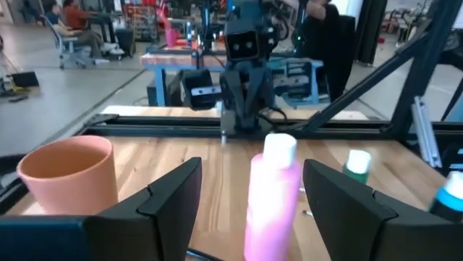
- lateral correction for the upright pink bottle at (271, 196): Right
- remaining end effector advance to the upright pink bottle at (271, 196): 81 millimetres
